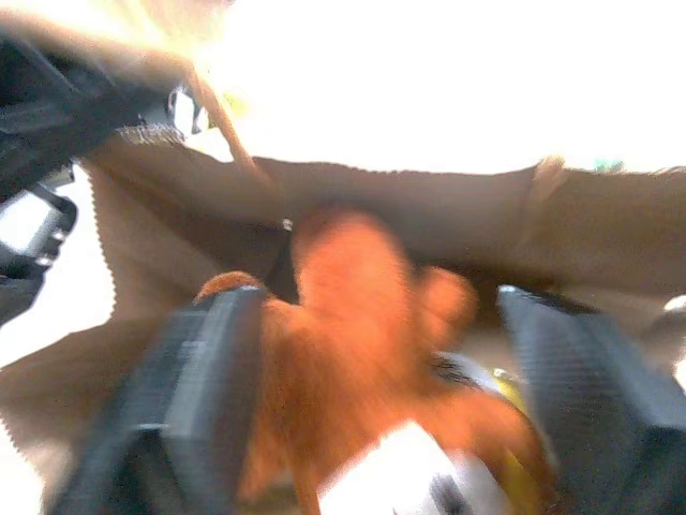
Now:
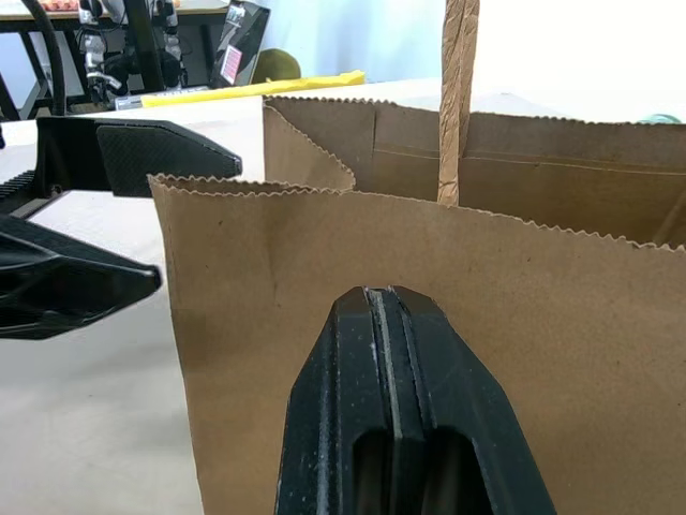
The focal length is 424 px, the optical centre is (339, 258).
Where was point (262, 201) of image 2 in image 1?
moved
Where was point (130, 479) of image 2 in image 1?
out of view
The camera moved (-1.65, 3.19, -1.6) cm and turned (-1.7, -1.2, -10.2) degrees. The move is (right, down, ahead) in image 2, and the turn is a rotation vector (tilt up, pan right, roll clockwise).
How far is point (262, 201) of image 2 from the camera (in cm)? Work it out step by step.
Same point in image 1: it moved, so can't triangulate
Depth by eye ≈ 9.8 cm
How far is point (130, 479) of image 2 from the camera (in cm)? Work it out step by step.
Same point in image 1: out of view, so can't triangulate
Depth by eye ≈ 17.2 cm
